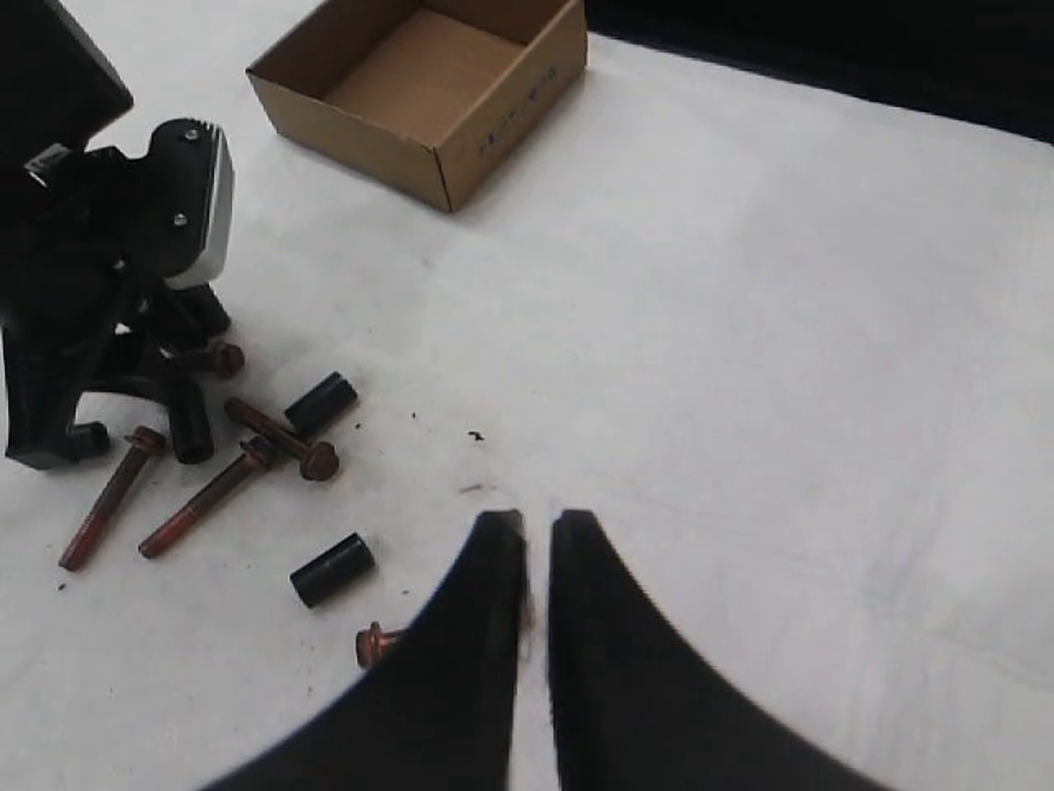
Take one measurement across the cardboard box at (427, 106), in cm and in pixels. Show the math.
Physical size: about 18.5 cm
Edge pixels: (262, 106), (552, 106)
Apparent size = 552 - 262 = 290 px
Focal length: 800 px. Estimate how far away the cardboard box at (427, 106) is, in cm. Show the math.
Depth = focal length * physical size / apparent size = 800 * 18.5 / 290 = 51.0 cm
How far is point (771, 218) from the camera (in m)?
0.46
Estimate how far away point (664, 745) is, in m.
0.07
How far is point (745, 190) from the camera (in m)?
0.47
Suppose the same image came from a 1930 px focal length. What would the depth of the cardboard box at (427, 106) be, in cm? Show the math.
Depth = focal length * physical size / apparent size = 1930 * 18.5 / 290 = 123.1 cm
